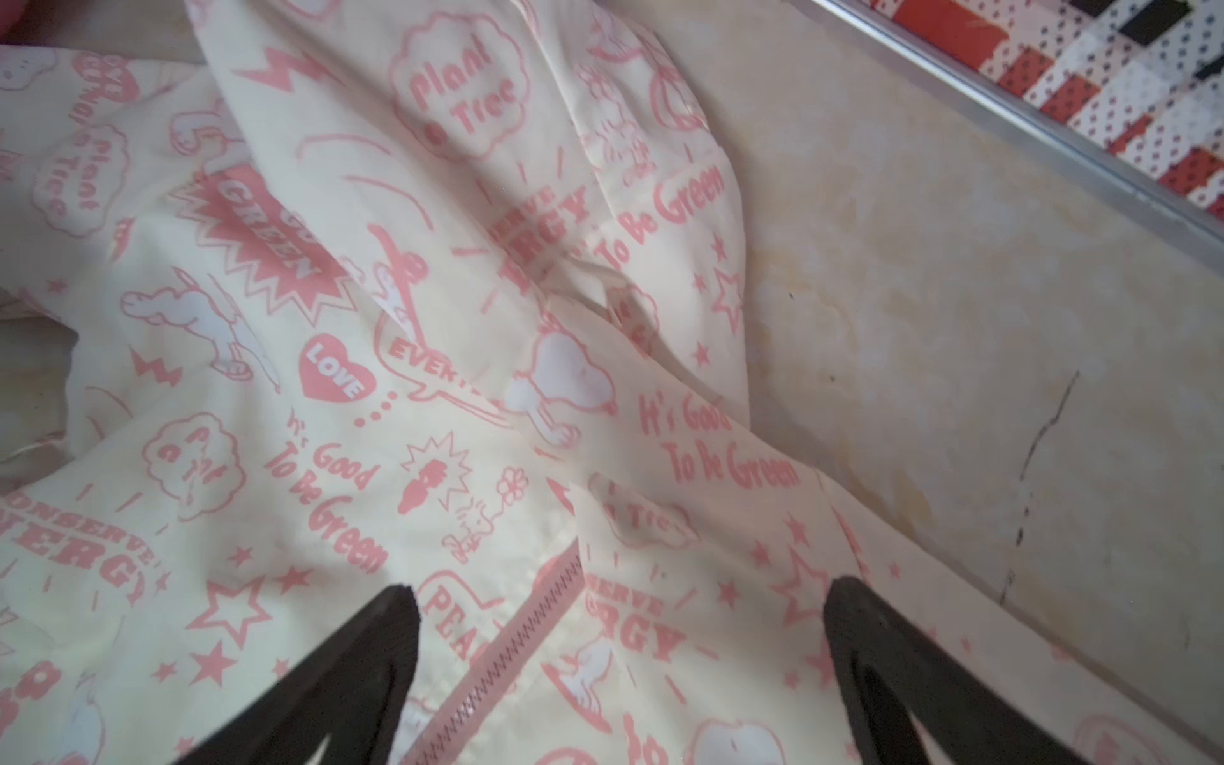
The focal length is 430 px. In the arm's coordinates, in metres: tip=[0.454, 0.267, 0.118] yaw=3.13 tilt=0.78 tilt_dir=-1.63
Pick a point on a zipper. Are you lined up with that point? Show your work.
Zipper: pixel (523, 637)
Where the gripper would land if it went straight down: (608, 573)
Offset right in the picture ≈ -0.036 m
Offset up in the picture ≈ -0.024 m
Picture right, in the arm's axes = (cos(yaw), sin(yaw)) = (cos(3.13), sin(3.13)) = (-1.000, 0.012)
Picture up, in the arm's axes = (-sin(yaw), cos(yaw)) = (-0.012, -1.000)
Move = offset right × picture right + offset up × picture up = -0.036 × (-1.000, 0.012) + (-0.024) × (-0.012, -1.000) = (0.036, 0.024) m
Target = tip + move = (0.454, 0.267) + (0.036, 0.024) = (0.490, 0.291) m
Distance to move = √(0.036² + 0.024²) = 0.043 m
Lined up (within 0.02 m)? 0.043 ≥ 0.02, so no
